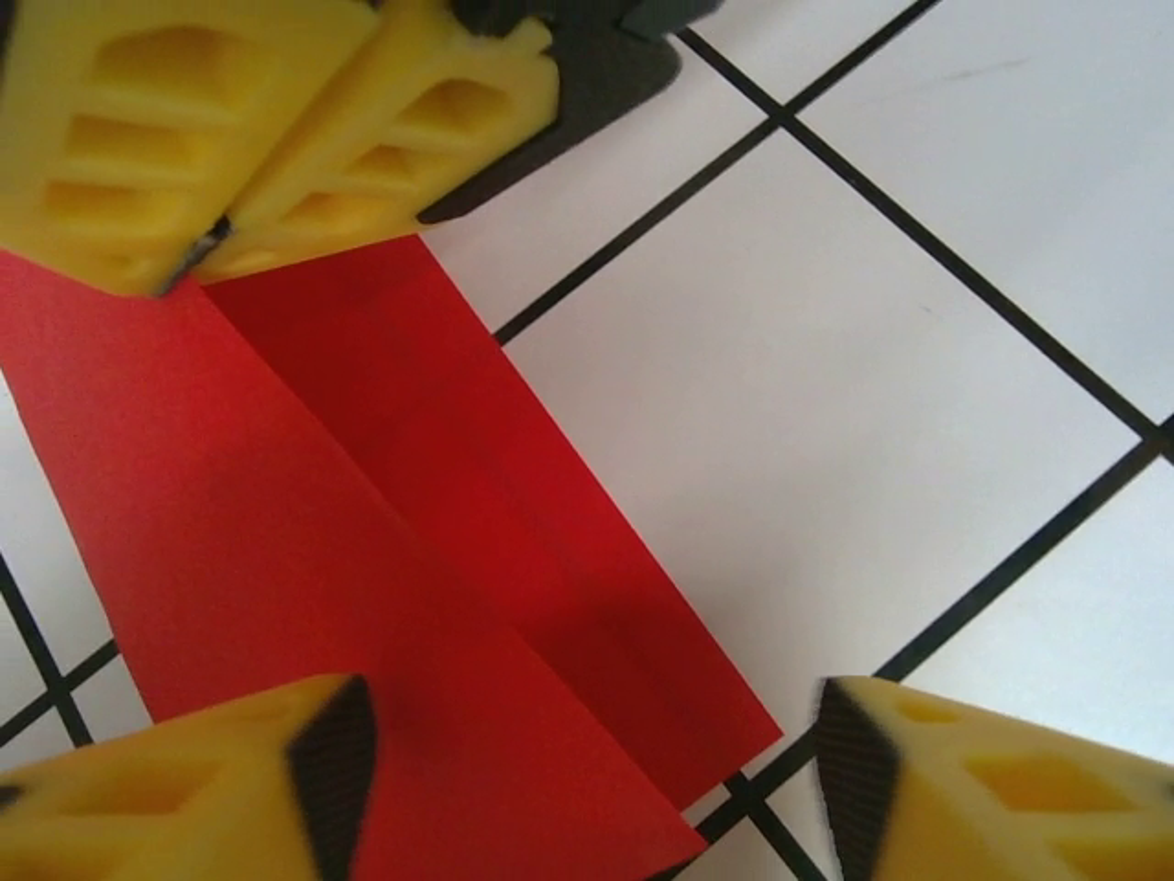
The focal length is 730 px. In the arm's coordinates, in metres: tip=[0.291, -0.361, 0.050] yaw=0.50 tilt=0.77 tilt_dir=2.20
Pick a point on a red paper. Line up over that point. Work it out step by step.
Red paper: pixel (369, 331)
Going straight down, the gripper lands at: (619, 697)
Gap right in the picture ≈ -0.056 m
Gap up in the picture ≈ 0.077 m
Picture right, in the arm's axes = (cos(yaw), sin(yaw)) = (cos(0.50), sin(0.50)) = (0.878, 0.479)
Picture up, in the arm's axes = (-sin(yaw), cos(yaw)) = (-0.479, 0.878)
Move = gap right × picture right + gap up × picture up = -0.056 × (0.878, 0.479) + 0.077 × (-0.479, 0.878) = (-0.086, 0.041) m
Goal = tip + move = (0.291, -0.361) + (-0.086, 0.041) = (0.205, -0.320) m
Length of the move = √((-0.086)² + 0.041²) = 0.095 m
Lined up before moving (within 0.02 m)? 0.095 ≥ 0.02, so no
